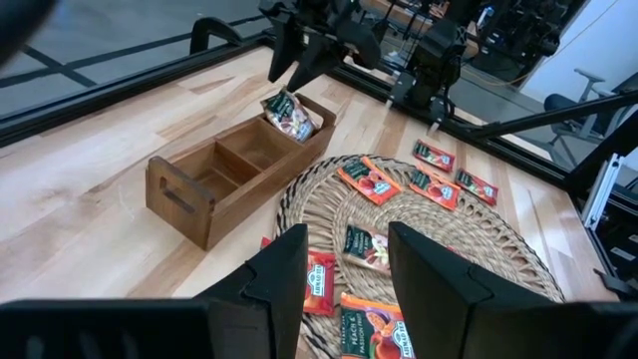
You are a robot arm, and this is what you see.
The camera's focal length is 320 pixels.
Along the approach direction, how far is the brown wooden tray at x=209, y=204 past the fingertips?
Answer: 14.1 centimeters
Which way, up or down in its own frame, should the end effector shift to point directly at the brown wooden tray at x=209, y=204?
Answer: Down
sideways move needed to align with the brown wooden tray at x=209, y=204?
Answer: Left by 10.0 centimeters
